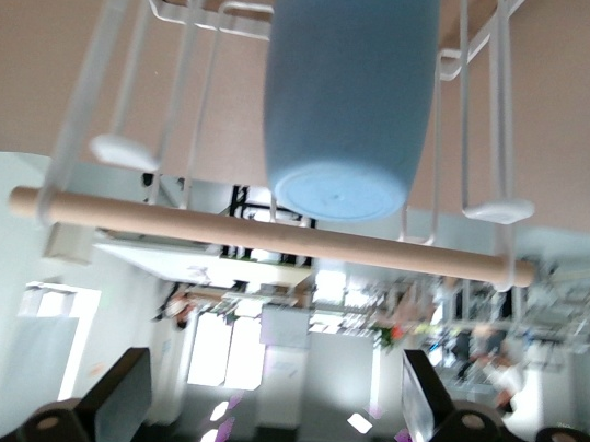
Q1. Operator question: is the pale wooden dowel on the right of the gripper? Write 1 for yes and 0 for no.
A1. 0

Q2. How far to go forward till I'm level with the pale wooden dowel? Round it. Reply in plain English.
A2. Along where the gripper points, the separation between its tips and the pale wooden dowel is 1 inch.

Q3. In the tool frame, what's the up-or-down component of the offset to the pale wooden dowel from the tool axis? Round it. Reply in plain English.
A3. In the eye-in-hand camera, the up/down gap between the gripper's aim and the pale wooden dowel is 2 inches up.

